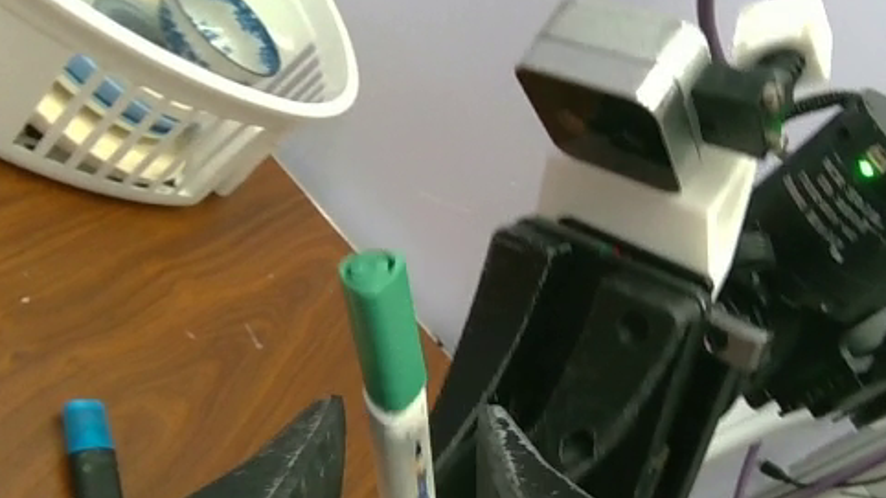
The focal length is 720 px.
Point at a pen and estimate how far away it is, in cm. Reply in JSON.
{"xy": [375, 287], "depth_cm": 11.9}
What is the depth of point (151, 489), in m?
0.450
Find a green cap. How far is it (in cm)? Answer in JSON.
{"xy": [385, 328], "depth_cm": 12.5}
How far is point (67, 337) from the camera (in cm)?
46.9
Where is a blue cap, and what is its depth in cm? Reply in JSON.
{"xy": [87, 421], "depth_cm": 42.6}
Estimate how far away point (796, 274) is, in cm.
23.2
